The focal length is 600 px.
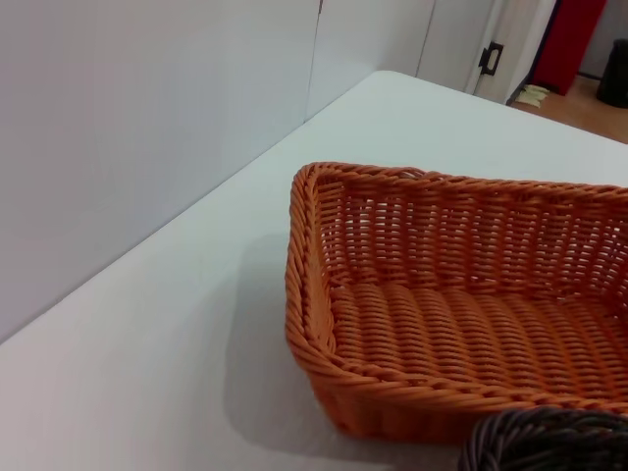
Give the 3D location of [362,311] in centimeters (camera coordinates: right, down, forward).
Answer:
(4.1, 5.4, 44.2)

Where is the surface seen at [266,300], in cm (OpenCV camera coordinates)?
(-3.1, 4.8, 45.2)

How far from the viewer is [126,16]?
37.2 cm

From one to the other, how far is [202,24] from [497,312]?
310mm

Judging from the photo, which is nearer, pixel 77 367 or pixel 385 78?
pixel 77 367

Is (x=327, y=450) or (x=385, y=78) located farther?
(x=385, y=78)

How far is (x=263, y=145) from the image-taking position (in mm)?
620

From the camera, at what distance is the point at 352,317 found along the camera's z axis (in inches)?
17.16

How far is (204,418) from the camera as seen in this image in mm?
363

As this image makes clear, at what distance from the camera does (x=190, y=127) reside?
0.484m

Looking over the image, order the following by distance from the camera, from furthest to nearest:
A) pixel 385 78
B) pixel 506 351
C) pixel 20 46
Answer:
pixel 385 78
pixel 506 351
pixel 20 46

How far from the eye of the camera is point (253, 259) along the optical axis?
0.488m

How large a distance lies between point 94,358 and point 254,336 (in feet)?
0.347

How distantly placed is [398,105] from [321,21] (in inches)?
7.26

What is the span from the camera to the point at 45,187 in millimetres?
366

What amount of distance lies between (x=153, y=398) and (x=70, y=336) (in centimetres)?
7.7

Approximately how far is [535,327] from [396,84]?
465 mm

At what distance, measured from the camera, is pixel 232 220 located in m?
0.525

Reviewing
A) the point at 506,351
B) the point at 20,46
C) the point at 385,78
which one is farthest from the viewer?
the point at 385,78

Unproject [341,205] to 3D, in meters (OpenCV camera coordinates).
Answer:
(0.026, -0.025, 0.451)

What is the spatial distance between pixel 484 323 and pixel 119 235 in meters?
0.281

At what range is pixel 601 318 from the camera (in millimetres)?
467
